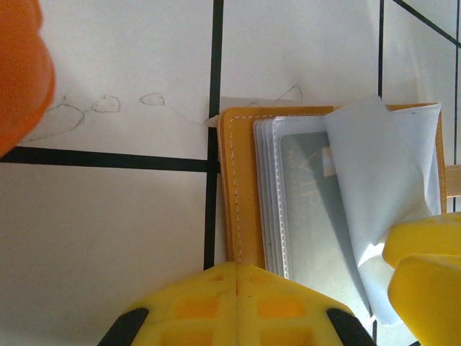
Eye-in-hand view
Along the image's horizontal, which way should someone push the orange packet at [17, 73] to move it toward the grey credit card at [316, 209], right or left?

right

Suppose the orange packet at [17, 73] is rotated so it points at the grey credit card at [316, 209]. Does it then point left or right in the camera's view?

right

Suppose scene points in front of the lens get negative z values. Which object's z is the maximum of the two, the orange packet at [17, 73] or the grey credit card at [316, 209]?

the orange packet

